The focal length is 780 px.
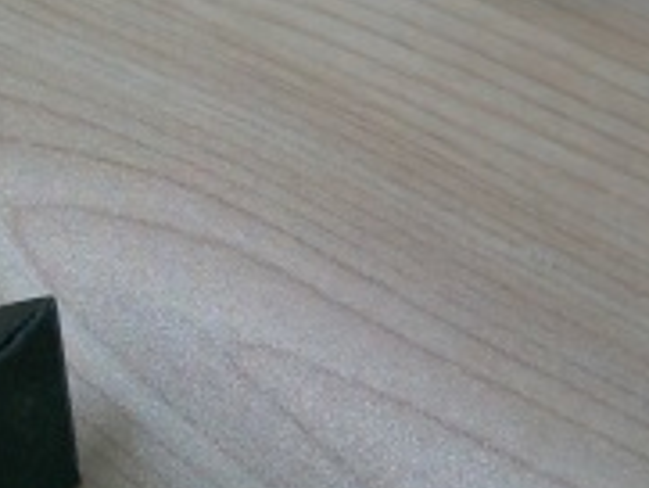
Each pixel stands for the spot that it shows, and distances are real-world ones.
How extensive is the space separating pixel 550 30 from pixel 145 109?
6.6 cm

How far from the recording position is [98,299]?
107mm

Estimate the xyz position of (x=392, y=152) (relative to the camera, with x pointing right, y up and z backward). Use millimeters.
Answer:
(10, 13, -116)

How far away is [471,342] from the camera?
0.100 meters

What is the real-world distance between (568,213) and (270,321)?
1.75 inches

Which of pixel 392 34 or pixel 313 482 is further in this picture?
pixel 392 34

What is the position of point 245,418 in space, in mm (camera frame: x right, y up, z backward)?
(-10, -22, -97)

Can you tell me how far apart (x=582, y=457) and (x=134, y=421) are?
5.5cm

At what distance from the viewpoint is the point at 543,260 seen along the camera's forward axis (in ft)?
0.346

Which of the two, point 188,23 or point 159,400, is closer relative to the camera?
point 159,400

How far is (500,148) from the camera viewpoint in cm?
11.5

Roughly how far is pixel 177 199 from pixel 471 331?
0.046 metres

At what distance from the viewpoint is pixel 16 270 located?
110mm

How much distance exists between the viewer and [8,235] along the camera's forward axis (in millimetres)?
113

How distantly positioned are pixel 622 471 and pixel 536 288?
0.026m

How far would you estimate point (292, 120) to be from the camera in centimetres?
12.0

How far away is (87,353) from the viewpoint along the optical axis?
4.05 inches

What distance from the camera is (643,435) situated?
0.303 ft

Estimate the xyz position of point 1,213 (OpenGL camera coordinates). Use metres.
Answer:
(-0.046, 0.004, -0.115)

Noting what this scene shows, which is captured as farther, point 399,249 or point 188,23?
point 188,23
